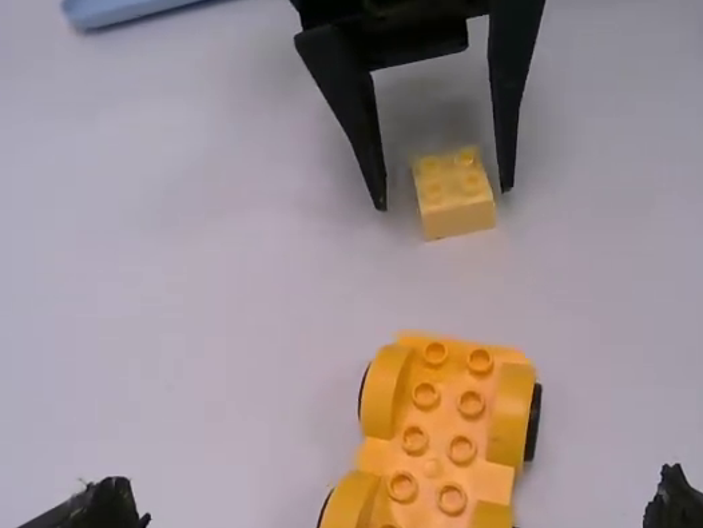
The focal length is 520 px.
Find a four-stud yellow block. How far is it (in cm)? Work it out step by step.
Position in the image: (453, 189)
Opposite edges: (446, 154), (462, 233)
Span in pixels = √((462 − 446)² + (233 − 154)²) = 81 px
Physical span ≈ 3.8 cm
Distance = focal length × physical span / span in pixels = 520 × 3.8 / 81 = 24.4 cm
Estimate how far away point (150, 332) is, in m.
0.249
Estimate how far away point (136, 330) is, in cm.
25.1
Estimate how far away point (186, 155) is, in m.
0.312
